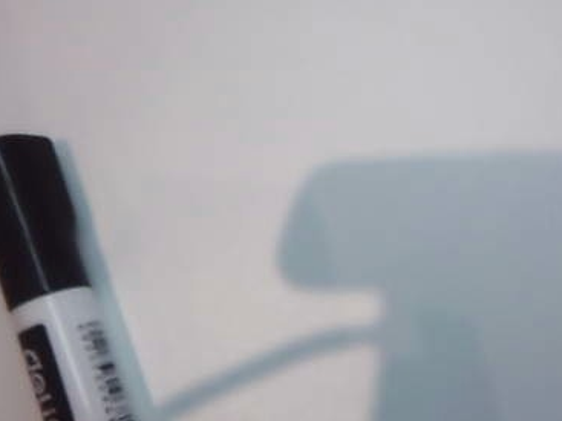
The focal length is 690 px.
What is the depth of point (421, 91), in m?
0.13
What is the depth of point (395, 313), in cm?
12.5
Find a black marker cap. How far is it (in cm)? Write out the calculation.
Location: (14, 175)
Endpoints: (1, 136), (51, 291)
Span in pixels = √((51 - 1)² + (291 - 136)²) = 163 px
Physical span ≈ 3.0 cm
Depth = focal length · physical span / span in pixels = 690 · 3.0 / 163 = 12.7 cm
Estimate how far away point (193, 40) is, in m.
0.14
